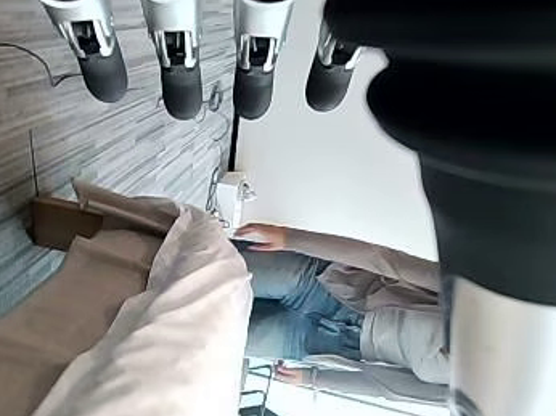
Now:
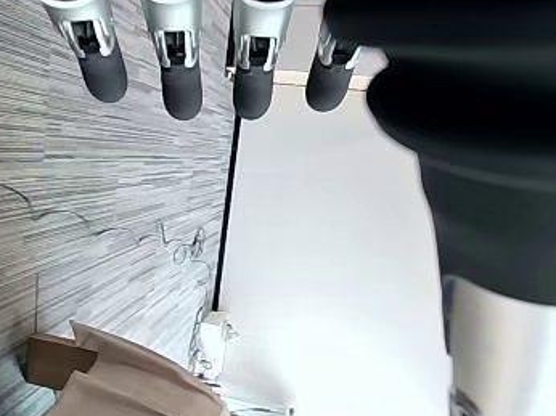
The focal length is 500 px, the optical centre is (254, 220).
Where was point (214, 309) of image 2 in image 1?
[230, 169]
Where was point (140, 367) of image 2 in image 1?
[149, 232]
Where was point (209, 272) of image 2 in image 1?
[225, 130]
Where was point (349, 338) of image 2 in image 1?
[369, 196]
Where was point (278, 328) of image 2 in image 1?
[296, 187]
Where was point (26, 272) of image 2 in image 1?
[16, 129]
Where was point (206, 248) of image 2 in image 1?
[219, 104]
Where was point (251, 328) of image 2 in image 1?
[269, 187]
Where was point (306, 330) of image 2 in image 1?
[324, 188]
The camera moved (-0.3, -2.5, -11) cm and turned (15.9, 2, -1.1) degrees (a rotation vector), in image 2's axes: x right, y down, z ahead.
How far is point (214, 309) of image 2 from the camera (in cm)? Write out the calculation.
Match in image 1: (230, 169)
Lens distortion: small
With the camera's turn undone = (230, 169) rotated by (-15.9, -2, 1.1) degrees = (212, 308)
Disparity in x = 212 - 214 = -2 px, too small to triangulate
Depth by eye ~ 267.2 cm
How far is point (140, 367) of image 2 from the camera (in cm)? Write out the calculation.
Match in image 1: (149, 232)
Lens distortion: small
With the camera's turn undone = (149, 232) rotated by (-15.9, -2, 1.1) degrees = (124, 374)
Disparity in x = 124 - 140 = -16 px
Pixels from centre = 124 - 254 = -130 px
Depth = (focal length * move right - pixels from centre * move ahead) / disparity = (500 * (-0.3) - (-130) * (-11)) / (-16) = (-150 - 1430) / (-16) = -1580 / (-16) = 98.8 cm
